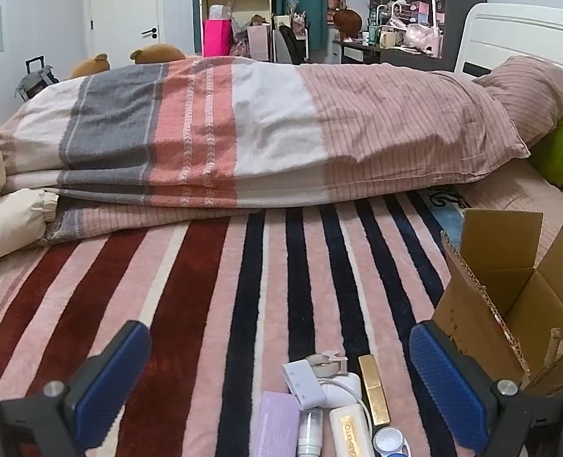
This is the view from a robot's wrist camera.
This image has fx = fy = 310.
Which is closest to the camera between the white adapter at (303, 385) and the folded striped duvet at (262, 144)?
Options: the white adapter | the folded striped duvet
the white adapter
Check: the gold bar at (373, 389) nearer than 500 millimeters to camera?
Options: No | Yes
Yes
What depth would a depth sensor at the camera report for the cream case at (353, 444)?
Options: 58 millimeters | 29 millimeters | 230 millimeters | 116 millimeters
230 millimeters
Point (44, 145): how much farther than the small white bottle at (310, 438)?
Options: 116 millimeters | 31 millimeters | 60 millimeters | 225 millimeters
225 millimeters
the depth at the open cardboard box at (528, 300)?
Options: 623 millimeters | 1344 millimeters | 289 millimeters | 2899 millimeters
289 millimeters
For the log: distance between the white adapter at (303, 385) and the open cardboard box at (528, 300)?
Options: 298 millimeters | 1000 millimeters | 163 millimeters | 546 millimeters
298 millimeters
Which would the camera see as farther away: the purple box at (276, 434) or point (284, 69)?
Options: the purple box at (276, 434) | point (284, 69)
point (284, 69)
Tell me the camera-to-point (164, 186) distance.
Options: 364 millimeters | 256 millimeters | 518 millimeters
518 millimeters
